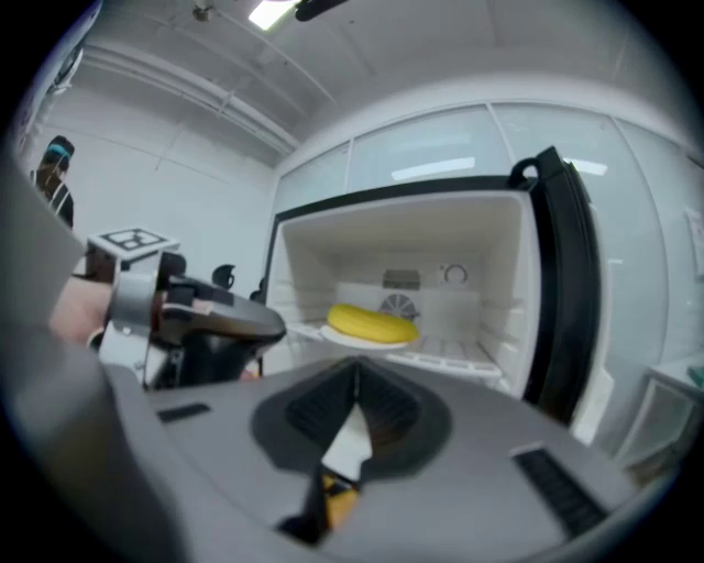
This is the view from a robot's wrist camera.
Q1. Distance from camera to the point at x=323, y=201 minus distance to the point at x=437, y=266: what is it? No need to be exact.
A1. -10 centimeters

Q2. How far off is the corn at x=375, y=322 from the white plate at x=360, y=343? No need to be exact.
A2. 4 centimeters

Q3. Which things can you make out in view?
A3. I can see an open fridge-like compartment, a yellow item on a plate, gripper devices, a square marker, glass panels, a ceiling light and a person.

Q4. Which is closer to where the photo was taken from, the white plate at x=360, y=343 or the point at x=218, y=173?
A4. the white plate at x=360, y=343

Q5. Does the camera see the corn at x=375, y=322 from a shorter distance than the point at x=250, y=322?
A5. nope

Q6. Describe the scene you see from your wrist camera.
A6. An open white compartment with a dark-edged door holds a long yellow item resting on a pale plate. A gripper fills the foreground, and another gripper-like device with a square black-and-white marker is held at the left. Behind them is a bright white room with glass panels, and a person is partly visible at the far left.

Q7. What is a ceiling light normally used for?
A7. It is used to light up a room from above.

